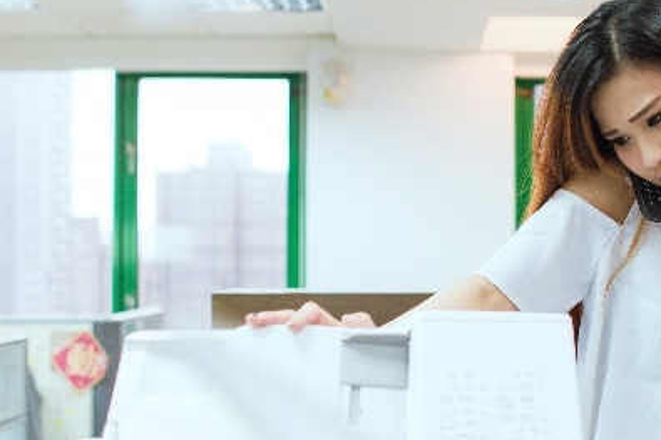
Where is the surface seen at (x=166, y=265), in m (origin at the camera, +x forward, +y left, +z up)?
(0.57, 0.10, -0.03)

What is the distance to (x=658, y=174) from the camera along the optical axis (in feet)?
2.14

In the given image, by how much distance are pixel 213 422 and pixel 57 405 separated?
77.2 inches

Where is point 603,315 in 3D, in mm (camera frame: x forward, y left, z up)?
(706, -226, -79)

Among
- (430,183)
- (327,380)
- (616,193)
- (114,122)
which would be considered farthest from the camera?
(430,183)

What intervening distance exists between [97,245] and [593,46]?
15.1 inches

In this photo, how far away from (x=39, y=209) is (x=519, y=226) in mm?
371

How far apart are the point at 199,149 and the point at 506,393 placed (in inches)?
12.1

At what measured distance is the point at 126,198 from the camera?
0.61 metres

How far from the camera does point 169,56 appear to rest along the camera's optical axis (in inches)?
21.3

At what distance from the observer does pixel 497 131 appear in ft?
10.9

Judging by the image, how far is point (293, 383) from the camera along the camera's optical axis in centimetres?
47

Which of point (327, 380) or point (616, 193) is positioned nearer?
point (327, 380)

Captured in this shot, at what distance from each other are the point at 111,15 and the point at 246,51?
14 cm

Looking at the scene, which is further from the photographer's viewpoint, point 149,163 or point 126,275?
point 126,275

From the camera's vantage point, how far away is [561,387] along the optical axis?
1.43ft

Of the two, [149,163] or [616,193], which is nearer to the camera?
[149,163]

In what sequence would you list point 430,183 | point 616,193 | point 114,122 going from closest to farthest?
point 114,122, point 616,193, point 430,183

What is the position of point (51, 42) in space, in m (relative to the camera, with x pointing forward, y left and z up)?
(0.54, 0.15, 0.10)

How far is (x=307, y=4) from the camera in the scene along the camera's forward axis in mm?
563

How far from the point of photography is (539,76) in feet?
2.45

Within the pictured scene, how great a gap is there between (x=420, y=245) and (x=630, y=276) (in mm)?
3188

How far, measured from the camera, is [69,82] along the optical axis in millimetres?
554
